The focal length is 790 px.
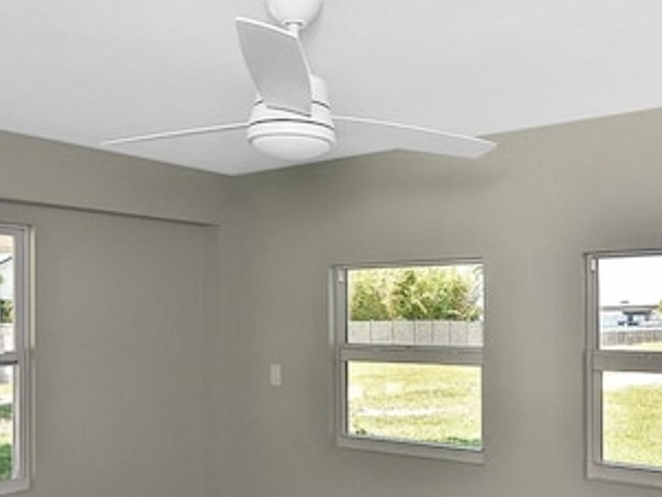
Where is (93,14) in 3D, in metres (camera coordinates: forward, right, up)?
(2.33, -0.66, 0.65)

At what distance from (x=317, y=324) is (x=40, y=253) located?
56.4 inches

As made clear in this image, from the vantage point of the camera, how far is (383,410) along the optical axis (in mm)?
4017

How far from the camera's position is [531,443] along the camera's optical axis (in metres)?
3.40

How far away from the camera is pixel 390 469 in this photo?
389 centimetres

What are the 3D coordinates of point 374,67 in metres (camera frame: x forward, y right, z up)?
(2.72, 0.15, 0.61)

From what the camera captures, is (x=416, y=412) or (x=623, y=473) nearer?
(x=623, y=473)

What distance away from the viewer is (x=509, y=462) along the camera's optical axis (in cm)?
347

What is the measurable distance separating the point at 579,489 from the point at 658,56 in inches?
70.5

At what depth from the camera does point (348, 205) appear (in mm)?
4196

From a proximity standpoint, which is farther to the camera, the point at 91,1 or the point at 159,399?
the point at 159,399

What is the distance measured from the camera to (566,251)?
337 cm

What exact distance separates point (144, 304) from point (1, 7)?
235 cm

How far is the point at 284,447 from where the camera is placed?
4.36 m

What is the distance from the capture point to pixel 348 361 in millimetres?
4187

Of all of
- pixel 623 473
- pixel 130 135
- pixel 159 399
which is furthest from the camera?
pixel 159 399

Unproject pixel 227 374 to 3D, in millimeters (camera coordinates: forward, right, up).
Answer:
(4705, -608, -759)

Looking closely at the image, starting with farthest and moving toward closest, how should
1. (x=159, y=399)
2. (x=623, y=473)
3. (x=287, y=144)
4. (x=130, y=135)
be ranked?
1. (x=159, y=399)
2. (x=130, y=135)
3. (x=623, y=473)
4. (x=287, y=144)

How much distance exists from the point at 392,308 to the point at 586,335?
3.51 ft

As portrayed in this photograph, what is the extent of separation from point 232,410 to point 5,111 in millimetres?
2099

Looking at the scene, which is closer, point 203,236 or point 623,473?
point 623,473

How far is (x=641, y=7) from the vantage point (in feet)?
7.16

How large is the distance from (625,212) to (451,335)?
103 centimetres
